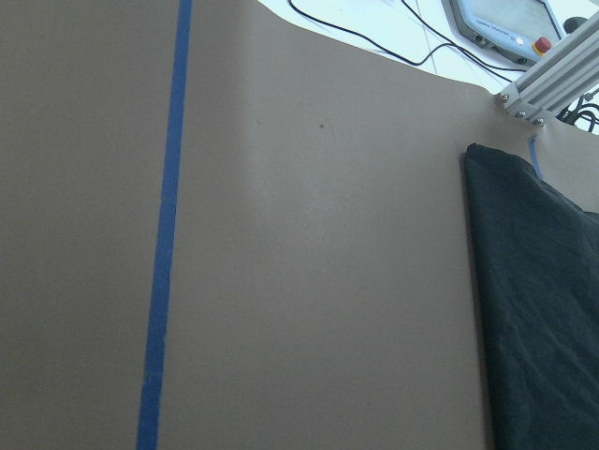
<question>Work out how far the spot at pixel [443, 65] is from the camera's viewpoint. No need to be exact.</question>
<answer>28 inches</answer>
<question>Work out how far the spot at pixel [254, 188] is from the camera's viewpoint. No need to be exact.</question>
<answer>12 inches</answer>
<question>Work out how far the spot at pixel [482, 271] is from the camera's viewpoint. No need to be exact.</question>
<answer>15 inches</answer>
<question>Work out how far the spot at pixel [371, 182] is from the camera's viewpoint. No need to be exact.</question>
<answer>14 inches</answer>
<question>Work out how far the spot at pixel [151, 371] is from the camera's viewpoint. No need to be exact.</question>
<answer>9 inches</answer>
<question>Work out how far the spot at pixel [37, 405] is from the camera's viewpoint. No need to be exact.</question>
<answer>8 inches</answer>
